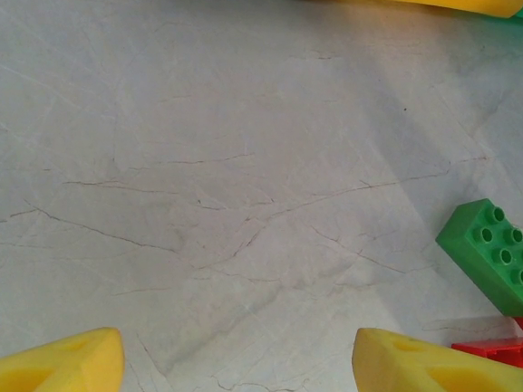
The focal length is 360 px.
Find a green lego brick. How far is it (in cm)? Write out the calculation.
Location: (491, 251)
Edges: (473, 280), (522, 235)
Apparent size = √((522 − 473)² + (280 − 235)²) = 67 px
Real size ≈ 3.6 cm
Distance = focal length × real size / apparent size = 360 × 3.6 / 67 = 19.3 cm
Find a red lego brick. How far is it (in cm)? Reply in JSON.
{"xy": [511, 350], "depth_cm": 17.9}
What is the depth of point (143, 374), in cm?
14.6
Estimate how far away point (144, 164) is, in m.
0.164
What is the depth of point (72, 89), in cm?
16.1
